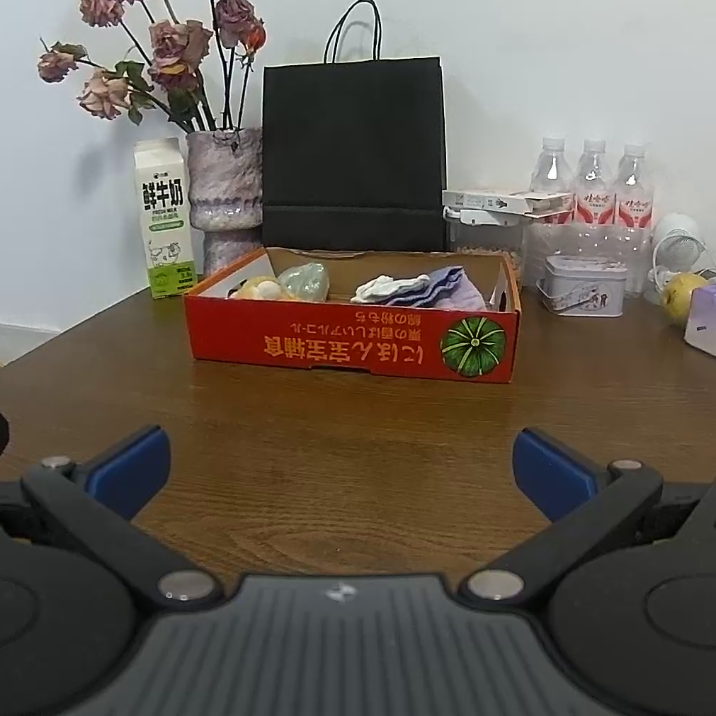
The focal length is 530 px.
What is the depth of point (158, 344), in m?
0.589
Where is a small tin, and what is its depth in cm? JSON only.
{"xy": [582, 284], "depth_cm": 62.4}
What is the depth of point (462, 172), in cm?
75.7
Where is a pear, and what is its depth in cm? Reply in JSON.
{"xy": [683, 294], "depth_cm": 55.3}
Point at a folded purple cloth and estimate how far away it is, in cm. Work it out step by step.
Pixel: (448, 287)
Endpoints: (363, 283), (477, 289)
Size in pixels = √((477 - 363)² + (289 - 283)²) = 114 px
Real size ≈ 11.6 cm
Depth = focal length · real size / size in pixels = 530 · 11.6 / 114 = 53.9 cm
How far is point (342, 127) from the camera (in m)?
0.675
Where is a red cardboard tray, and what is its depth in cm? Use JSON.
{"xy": [353, 338], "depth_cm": 48.8}
